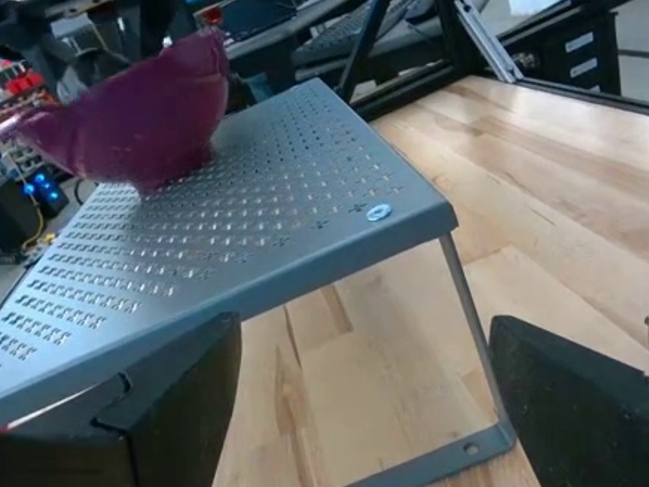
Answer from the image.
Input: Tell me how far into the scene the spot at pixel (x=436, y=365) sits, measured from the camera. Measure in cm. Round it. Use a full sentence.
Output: The distance between the lens and the spot at pixel (x=436, y=365) is 30 cm.
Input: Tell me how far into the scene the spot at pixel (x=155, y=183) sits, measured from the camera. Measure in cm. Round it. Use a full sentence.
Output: The distance between the lens and the spot at pixel (x=155, y=183) is 31 cm.
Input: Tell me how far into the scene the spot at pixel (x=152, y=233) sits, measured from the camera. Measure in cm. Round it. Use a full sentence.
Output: The distance between the lens and the spot at pixel (x=152, y=233) is 24 cm.
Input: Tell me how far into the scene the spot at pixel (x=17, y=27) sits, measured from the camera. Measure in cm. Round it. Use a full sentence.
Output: The distance between the lens and the spot at pixel (x=17, y=27) is 31 cm.
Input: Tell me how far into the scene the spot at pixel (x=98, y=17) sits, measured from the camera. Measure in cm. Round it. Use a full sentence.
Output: The distance between the lens and the spot at pixel (x=98, y=17) is 33 cm.
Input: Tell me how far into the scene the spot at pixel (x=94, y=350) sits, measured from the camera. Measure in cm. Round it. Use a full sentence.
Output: The distance between the lens and the spot at pixel (x=94, y=350) is 16 cm.
